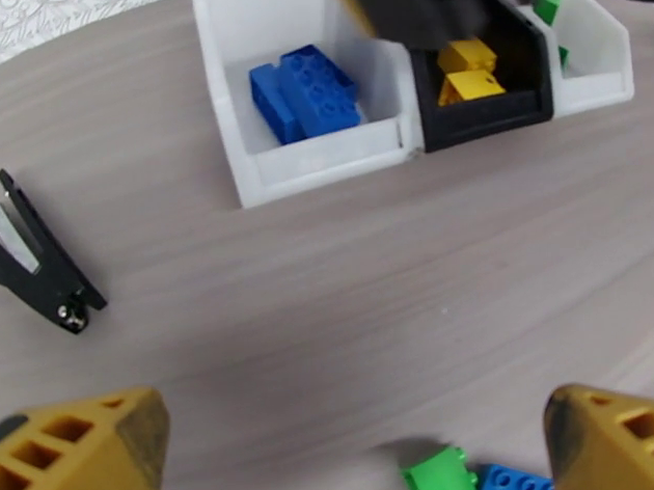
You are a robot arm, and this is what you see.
> How far apart are the jaw tips and the blue brick located at (x=270, y=103)? In centimetres, please. Just the number.
24.1
> how much distance between gripper fingers and the black stapler
In centimetres, please. Just the number.
25.7
> The green lego located at (x=440, y=483) - right of the hand or not?
Yes
> In the wrist camera image, what side-to-side and up-down translation aligns the tool tip with the blue lego located at (x=320, y=92)? In centimetres, please. Just the number. Positive means right and up.
[-1.9, 2.1]
> How far do I need to slide sideways to line up with the black bin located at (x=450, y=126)? In centimetres, please. Just the number. Positive means right.
6.7
> Tell me the distance from the viewpoint to the green lego located at (x=440, y=483). In centimetres, please. Just the number.
17.2
> How far is the black bin beyond where the jaws currently end, along the gripper axis? In centimetres, please. Just the number.
21.6
